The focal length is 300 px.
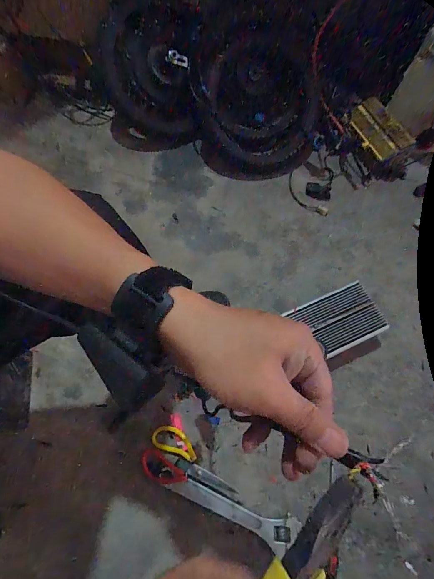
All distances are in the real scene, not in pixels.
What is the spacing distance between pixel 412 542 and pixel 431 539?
0.146 feet

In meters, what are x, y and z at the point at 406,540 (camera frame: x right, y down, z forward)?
(0.396, 0.525, 0.629)

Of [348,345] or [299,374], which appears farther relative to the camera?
[348,345]

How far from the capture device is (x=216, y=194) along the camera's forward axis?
0.908 m

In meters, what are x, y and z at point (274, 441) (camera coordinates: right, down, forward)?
(0.128, 0.340, 0.670)

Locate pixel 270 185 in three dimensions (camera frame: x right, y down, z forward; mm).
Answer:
(163, -319, 921)

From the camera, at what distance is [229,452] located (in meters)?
0.675

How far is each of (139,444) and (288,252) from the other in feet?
2.010

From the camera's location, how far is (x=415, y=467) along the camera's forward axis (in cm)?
68.0

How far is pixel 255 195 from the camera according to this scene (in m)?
0.908

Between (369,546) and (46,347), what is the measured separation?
0.840 m

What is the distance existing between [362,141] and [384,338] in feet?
1.978

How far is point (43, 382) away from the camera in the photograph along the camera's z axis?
716 mm

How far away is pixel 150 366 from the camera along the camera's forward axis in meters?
0.207

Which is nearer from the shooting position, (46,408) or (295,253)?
(46,408)

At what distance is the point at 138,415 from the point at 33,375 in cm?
27.2

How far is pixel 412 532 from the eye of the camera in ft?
2.099

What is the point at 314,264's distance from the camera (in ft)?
2.748

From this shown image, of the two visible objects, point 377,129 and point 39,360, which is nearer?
point 39,360

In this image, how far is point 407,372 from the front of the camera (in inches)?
29.43

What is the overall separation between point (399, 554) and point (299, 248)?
0.712 meters

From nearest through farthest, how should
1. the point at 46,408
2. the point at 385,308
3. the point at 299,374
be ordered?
1. the point at 299,374
2. the point at 46,408
3. the point at 385,308

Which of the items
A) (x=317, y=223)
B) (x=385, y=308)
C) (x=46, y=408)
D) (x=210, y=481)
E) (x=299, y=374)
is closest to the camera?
(x=299, y=374)
